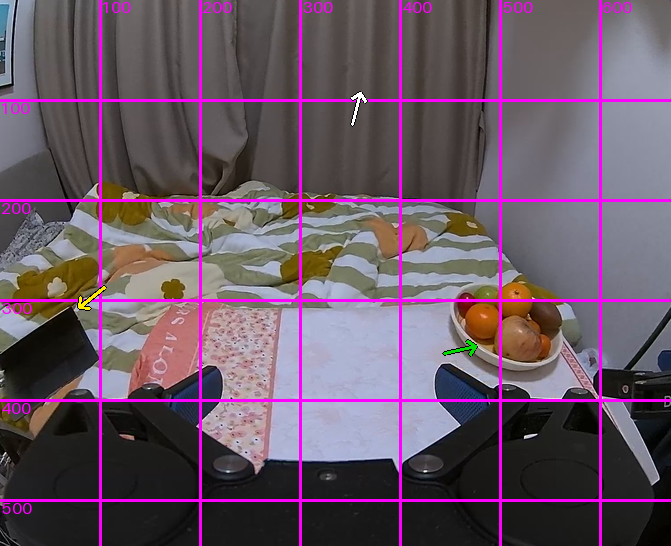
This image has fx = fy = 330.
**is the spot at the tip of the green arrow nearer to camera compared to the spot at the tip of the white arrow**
yes

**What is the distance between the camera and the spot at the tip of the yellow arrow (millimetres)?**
752 mm

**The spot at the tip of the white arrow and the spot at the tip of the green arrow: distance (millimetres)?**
1290 mm

